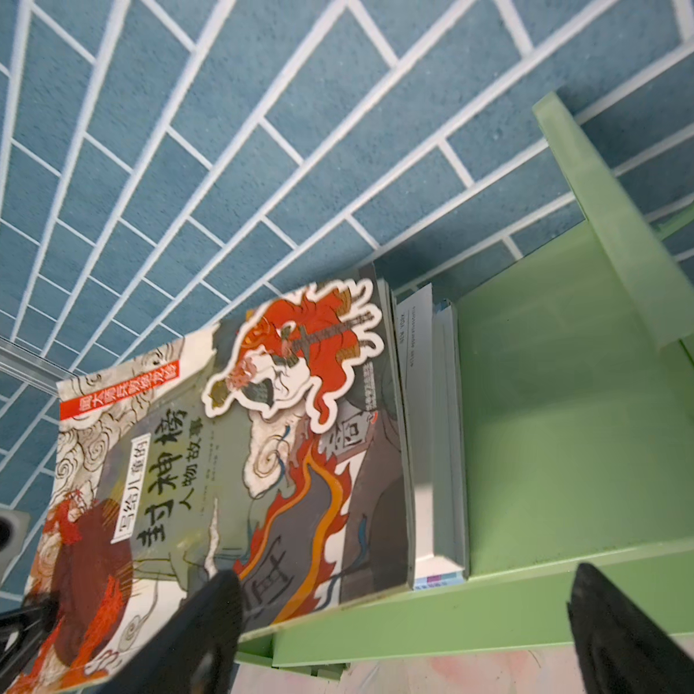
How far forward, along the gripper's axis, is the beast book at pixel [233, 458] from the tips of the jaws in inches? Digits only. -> 4.6
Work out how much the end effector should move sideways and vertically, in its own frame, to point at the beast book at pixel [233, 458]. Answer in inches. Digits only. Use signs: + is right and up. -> -3.8, -2.4
